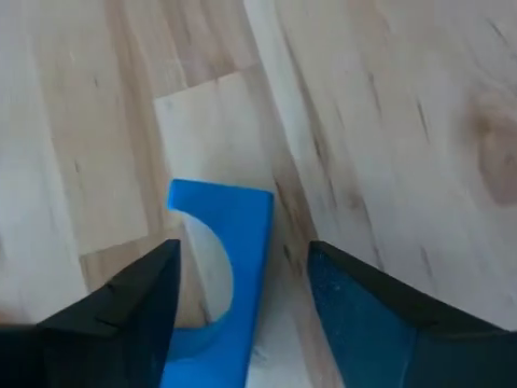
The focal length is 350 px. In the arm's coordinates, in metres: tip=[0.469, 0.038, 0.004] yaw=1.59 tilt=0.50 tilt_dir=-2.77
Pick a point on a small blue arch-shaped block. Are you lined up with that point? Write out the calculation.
Small blue arch-shaped block: pixel (208, 361)
Going straight down, the gripper lands at: (251, 258)
Gap right in the image ≈ -0.010 m
Gap up in the image ≈ -0.026 m
Image right, in the arm's axes = (cos(yaw), sin(yaw)) = (cos(1.59), sin(1.59)) = (-0.019, 1.000)
Image up, in the arm's axes = (-sin(yaw), cos(yaw)) = (-1.000, -0.019)
Move = gap right × image right + gap up × image up = -0.010 × (-0.019, 1.000) + (-0.026) × (-1.000, -0.019) = (0.026, -0.010) m
New position = tip + move = (0.469, 0.038) + (0.026, -0.010) = (0.495, 0.028) m
Length of the move = √(0.026² + (-0.010)²) = 0.028 m
Lined up (within 0.02 m)? 0.028 ≥ 0.02, so no
